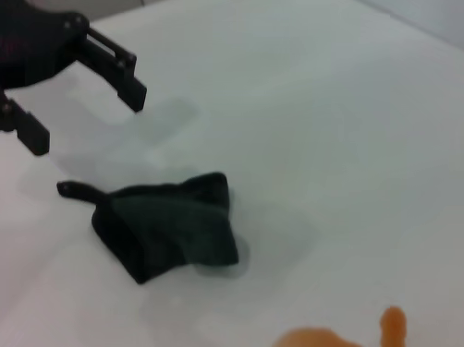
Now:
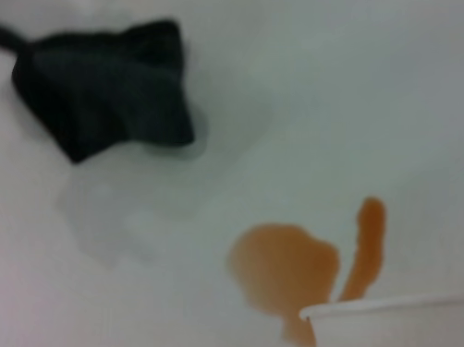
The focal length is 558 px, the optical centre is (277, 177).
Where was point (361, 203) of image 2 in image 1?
[384, 311]
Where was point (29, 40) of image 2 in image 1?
[107, 192]
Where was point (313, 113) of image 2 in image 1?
[338, 238]
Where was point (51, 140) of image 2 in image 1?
[121, 268]
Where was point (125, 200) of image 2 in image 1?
[181, 313]
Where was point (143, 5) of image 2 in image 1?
[198, 163]
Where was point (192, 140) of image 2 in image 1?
[237, 262]
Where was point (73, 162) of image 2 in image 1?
[139, 283]
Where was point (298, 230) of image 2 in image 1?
[328, 334]
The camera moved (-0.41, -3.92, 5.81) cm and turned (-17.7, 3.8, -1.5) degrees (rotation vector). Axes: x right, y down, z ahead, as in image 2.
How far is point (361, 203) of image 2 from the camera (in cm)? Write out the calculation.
Same point in image 1: (384, 311)
Lens distortion: small
Without the rotation = (384, 311) rotated by (17.7, -3.8, 1.5) degrees = (342, 138)
Disparity in y = 138 - 203 = -65 px
Pixels from centre = 138 - 177 = -39 px
Depth = (focal length · move down - pixels from centre · move ahead) / disparity = (558 · (-3.92) - (-39) · 5.81) / (-65) = (-2187.36 - (-226.59)) / (-65) = -1960.77 / (-65) = 30.2 cm
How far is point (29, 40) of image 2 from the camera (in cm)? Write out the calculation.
Same point in image 1: (107, 192)
Lens distortion: small
Without the rotation = (107, 192) rotated by (17.7, -3.8, 1.5) degrees = (59, 8)
Disparity in y = 8 - 40 = -32 px
Pixels from centre = 8 - 177 = -169 px
Depth = (focal length · move down - pixels from centre · move ahead) / disparity = (558 · (-3.92) - (-169) · 5.81) / (-32) = (-2187.36 - (-981.89)) / (-32) = -1205.47 / (-32) = 37.7 cm
